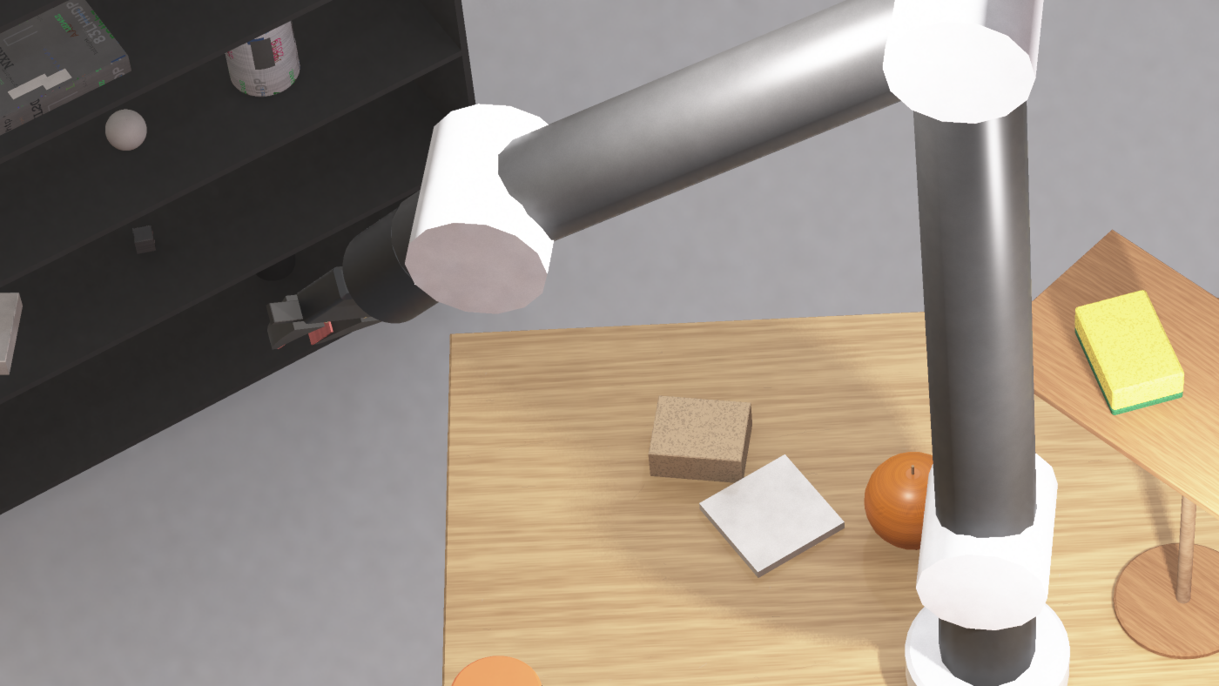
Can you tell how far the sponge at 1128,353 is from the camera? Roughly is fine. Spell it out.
three hundred twenty-seven centimetres
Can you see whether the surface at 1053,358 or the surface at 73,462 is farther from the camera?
the surface at 73,462
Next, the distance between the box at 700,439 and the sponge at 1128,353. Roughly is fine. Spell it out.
forty-six centimetres
